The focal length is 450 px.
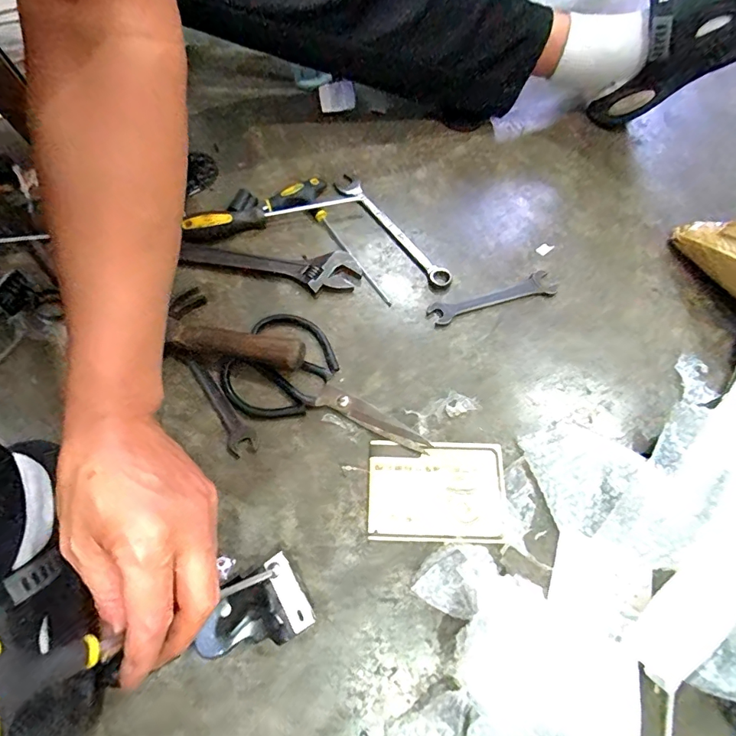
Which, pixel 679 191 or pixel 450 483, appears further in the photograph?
pixel 679 191

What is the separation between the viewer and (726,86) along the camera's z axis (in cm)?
66.8

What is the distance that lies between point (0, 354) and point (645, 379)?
27.80 inches

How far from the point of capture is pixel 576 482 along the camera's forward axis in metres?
0.422

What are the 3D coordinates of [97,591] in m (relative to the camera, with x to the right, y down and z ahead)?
(-0.149, 0.123, 0.246)

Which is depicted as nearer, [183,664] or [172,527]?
[172,527]

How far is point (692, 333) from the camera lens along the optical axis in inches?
20.20

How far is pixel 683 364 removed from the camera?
1.600 feet

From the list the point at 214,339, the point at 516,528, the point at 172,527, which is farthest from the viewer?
the point at 214,339

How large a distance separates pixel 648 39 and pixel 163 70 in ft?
1.904

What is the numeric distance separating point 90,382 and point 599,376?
1.574 feet

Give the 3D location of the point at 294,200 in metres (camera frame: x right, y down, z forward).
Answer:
(-0.093, -0.211, 0.563)

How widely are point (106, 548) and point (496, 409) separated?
1.173 feet

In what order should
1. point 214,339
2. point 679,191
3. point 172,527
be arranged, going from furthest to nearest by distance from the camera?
point 679,191 → point 214,339 → point 172,527

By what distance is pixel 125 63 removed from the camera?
9.52 inches

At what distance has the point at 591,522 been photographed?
0.408 metres

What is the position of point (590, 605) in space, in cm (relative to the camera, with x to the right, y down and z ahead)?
(19.0, 20.3, 38.1)

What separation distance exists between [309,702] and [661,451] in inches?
14.82

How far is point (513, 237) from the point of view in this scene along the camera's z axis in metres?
0.569

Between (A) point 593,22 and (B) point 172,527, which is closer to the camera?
(B) point 172,527

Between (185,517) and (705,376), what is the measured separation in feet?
1.717

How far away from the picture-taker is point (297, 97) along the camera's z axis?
0.661 meters

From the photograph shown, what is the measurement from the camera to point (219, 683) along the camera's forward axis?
1.188ft
